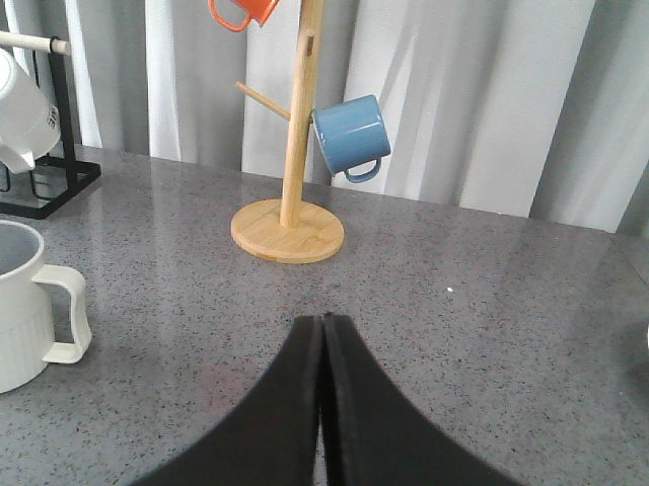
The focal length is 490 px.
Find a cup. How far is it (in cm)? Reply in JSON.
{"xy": [350, 129], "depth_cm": 49.3}
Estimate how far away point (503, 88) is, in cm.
61.1
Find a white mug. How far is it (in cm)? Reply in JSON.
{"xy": [30, 131], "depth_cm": 50.1}
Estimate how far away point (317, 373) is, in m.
0.09
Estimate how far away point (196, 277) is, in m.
0.48
